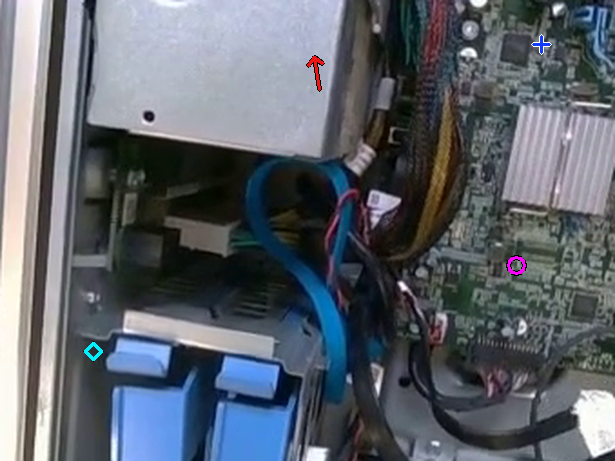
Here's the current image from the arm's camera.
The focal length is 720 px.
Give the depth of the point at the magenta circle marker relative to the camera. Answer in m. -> 0.318 m
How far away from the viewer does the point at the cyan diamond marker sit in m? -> 0.220 m
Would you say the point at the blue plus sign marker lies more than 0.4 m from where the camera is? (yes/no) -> no
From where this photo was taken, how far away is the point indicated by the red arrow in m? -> 0.177 m
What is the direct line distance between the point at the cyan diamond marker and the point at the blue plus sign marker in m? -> 0.217 m
